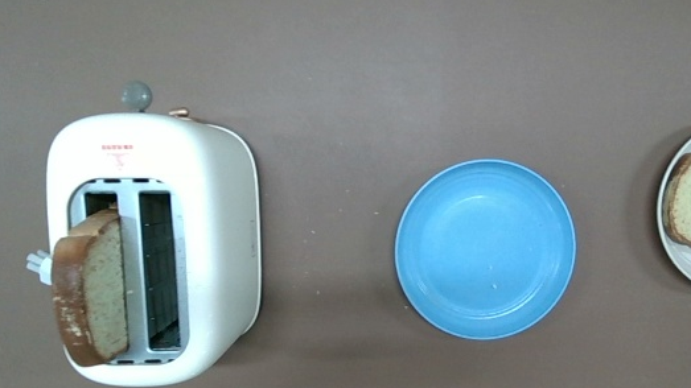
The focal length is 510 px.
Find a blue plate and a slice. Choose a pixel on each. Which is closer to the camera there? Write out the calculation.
Blue plate: pixel (486, 243), depth ≈ 57.4 cm
Slice: pixel (87, 273), depth ≈ 35.0 cm
Comparison: 35.0 < 57.4
Closer to the camera: slice
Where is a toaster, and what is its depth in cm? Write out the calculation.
Pixel: (179, 174)
Edge pixels: (149, 113), (159, 384)
Size in the image = √((159 − 149)² + (384 − 113)²) = 271 px
Physical size ≈ 21.6 cm
Depth = focal length × physical size / size in the image = 510 × 21.6 / 271 = 40.6 cm
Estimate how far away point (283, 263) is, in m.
0.571
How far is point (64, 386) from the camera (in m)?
0.576
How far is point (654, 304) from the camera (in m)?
0.600
